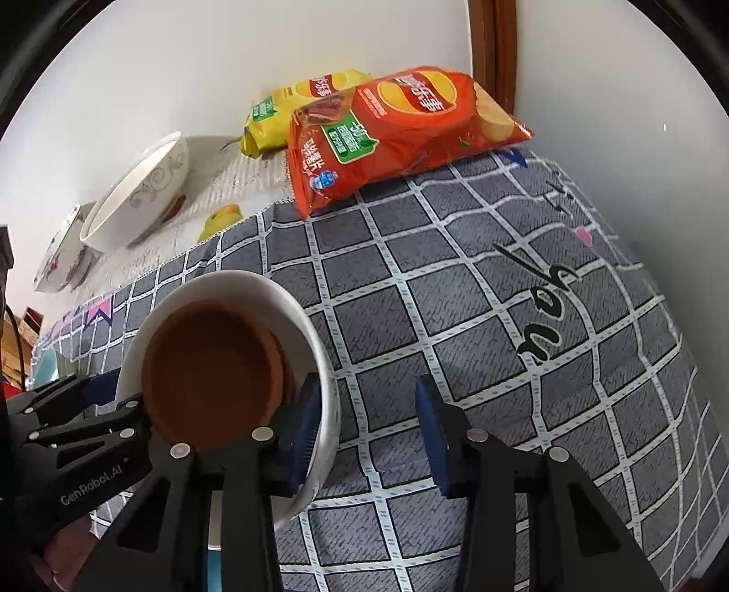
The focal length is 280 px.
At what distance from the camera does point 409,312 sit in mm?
149

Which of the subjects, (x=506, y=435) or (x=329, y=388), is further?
(x=506, y=435)

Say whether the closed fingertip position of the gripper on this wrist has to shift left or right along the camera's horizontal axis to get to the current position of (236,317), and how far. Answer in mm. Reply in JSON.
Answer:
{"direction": "left", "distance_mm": 61}

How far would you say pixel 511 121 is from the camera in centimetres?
17.2

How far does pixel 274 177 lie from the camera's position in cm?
24.7

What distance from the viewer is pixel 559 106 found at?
233 millimetres

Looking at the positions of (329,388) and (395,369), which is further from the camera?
(395,369)

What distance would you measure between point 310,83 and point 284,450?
360 mm

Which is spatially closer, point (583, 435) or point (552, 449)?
point (552, 449)

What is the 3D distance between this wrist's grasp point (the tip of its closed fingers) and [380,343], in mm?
26

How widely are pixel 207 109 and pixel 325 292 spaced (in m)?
0.371

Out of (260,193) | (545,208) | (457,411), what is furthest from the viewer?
(260,193)

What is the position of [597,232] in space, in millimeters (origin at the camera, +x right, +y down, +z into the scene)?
(174, -60, 157)

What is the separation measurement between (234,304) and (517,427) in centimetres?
14.9

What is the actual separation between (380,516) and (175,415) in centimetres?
10.6

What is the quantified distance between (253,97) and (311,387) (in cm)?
41.5

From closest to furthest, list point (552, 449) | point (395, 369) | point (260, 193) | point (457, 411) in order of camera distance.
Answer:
point (552, 449)
point (457, 411)
point (395, 369)
point (260, 193)

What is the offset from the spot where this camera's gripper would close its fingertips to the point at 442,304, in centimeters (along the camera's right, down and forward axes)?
(3.7, -3.9, 1.7)

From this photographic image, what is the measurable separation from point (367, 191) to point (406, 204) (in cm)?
3.5

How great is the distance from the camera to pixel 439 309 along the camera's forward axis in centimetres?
14.6

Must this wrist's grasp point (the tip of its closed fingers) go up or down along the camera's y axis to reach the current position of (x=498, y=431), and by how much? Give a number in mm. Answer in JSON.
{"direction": "down", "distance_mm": 21}

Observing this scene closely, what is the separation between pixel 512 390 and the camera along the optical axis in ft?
0.370

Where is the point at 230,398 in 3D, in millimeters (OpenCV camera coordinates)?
(-62, 39, 109)

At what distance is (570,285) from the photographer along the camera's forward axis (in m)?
0.128

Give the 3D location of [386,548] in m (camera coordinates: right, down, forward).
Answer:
(0.008, 0.113, 0.098)

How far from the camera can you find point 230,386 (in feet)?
0.366

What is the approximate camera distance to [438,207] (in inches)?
7.42
